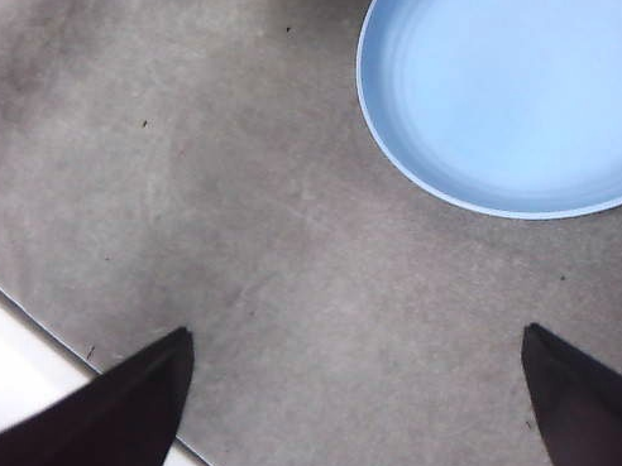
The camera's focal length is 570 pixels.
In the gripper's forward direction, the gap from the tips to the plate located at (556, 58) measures 216 mm.
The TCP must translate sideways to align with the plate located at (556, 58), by 108 mm right.
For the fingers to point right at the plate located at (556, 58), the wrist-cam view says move up.
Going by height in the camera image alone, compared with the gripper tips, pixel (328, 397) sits lower.
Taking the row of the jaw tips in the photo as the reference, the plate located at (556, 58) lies above it.
